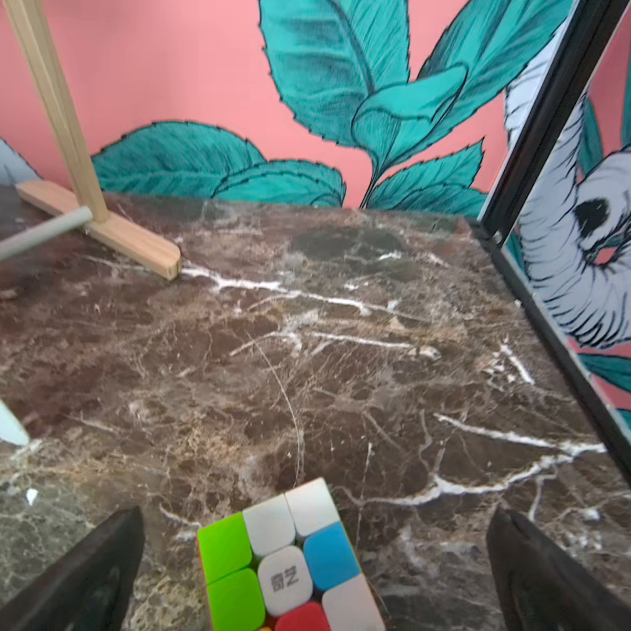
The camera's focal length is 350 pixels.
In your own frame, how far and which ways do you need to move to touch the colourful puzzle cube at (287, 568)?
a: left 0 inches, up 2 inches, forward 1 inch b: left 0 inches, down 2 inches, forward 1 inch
b: left 0 inches, down 2 inches, forward 1 inch
